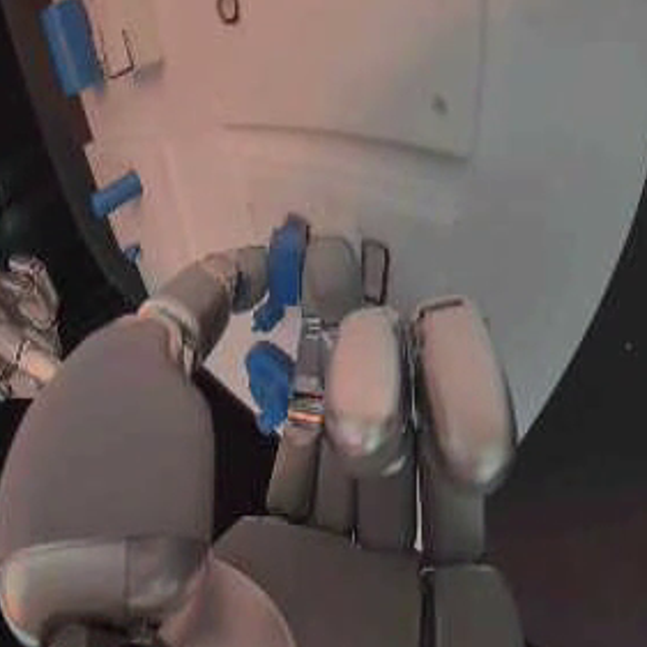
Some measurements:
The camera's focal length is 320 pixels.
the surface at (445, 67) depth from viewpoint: 76 millimeters
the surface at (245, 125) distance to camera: 127 millimeters
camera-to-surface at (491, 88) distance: 75 millimeters
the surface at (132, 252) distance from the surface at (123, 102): 110 millimeters
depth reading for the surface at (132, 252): 245 millimeters
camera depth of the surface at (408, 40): 77 millimeters
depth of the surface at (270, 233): 150 millimeters
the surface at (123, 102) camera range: 172 millimeters
